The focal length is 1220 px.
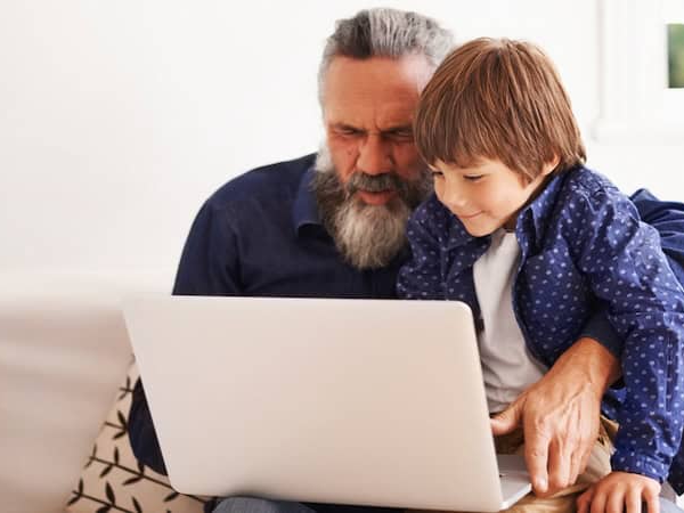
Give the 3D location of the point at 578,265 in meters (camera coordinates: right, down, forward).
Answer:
(0.31, 0.01, 1.61)

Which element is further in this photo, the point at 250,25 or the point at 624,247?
the point at 250,25

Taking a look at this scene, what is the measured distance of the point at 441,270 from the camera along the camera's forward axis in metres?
1.75

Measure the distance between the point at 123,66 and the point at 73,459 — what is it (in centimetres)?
82

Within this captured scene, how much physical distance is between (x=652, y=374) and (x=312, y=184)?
729 mm

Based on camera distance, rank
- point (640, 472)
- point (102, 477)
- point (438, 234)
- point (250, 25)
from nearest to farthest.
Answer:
point (640, 472) < point (438, 234) < point (102, 477) < point (250, 25)

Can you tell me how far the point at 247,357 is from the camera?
1374 mm

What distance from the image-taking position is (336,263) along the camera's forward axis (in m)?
1.97

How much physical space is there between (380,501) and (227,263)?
2.12 ft

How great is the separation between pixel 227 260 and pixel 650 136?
4.14 feet

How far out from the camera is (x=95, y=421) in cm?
218

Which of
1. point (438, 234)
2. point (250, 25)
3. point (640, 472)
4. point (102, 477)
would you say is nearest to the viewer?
point (640, 472)

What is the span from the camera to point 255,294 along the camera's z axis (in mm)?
2017

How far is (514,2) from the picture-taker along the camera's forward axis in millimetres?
2737

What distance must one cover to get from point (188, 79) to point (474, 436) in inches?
55.3

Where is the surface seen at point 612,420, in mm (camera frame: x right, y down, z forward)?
(380, 229, 1707)

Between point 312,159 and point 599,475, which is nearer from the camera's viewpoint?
point 599,475

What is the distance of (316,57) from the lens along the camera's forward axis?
2.59m

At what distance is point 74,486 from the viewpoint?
2156 mm

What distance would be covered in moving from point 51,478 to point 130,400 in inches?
7.8

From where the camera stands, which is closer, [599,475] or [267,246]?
[599,475]

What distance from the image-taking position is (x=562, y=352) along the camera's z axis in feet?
5.40

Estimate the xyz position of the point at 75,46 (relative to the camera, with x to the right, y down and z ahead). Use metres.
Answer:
(-0.54, -0.43, 2.46)
